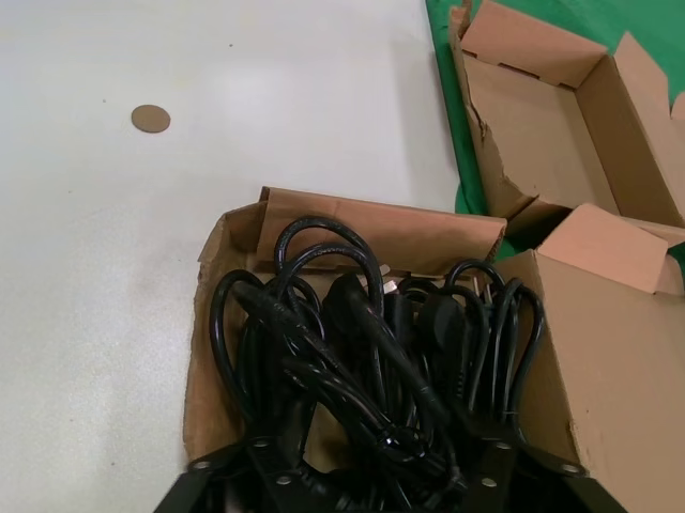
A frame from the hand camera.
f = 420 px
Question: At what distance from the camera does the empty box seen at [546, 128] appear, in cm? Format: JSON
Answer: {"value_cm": 45}

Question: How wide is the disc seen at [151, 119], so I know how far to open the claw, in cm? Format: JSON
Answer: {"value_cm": 3}

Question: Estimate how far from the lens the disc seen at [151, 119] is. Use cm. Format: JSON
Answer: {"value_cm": 30}

